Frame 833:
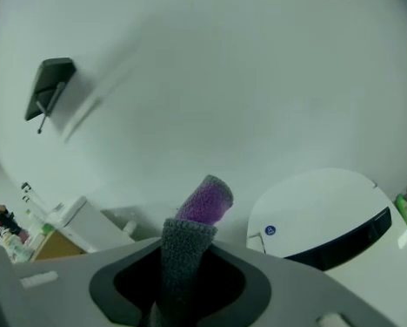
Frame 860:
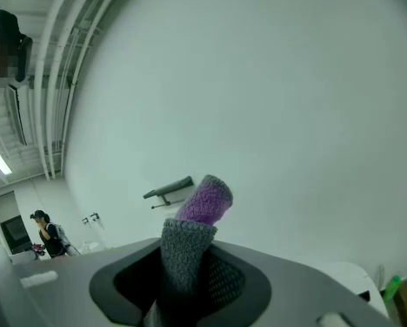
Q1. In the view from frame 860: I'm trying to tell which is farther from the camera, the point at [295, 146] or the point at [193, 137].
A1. the point at [193, 137]

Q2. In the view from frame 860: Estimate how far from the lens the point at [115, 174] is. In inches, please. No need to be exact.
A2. approx. 37 inches

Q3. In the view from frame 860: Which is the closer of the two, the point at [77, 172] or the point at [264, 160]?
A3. the point at [264, 160]

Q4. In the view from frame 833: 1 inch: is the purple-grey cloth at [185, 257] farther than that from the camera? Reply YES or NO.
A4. YES

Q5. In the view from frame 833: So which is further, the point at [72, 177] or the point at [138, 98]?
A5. the point at [72, 177]

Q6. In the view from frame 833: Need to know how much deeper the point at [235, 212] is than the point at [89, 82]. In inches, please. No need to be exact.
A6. approx. 9 inches

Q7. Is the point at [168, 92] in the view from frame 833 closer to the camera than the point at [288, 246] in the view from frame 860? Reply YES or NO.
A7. YES

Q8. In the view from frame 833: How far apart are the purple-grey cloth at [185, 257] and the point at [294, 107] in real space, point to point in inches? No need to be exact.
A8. approx. 14 inches

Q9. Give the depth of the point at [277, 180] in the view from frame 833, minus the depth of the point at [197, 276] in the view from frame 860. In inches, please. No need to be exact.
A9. 12 inches

